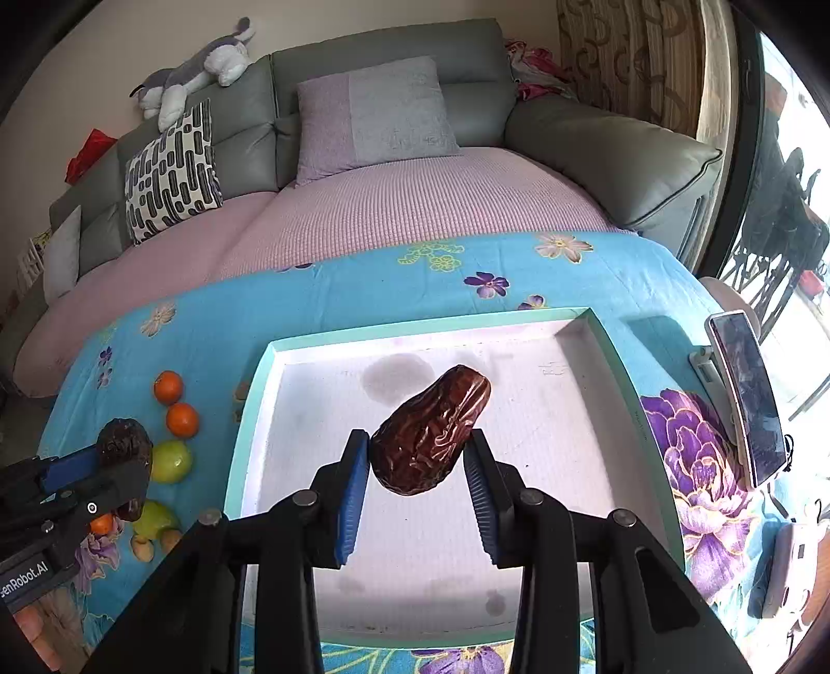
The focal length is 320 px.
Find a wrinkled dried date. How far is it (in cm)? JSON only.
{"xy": [416, 448], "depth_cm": 10.3}
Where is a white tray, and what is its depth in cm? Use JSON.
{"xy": [419, 581], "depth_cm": 16.0}
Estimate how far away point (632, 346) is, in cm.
24.7
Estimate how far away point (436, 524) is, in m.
0.18
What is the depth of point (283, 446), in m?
0.23
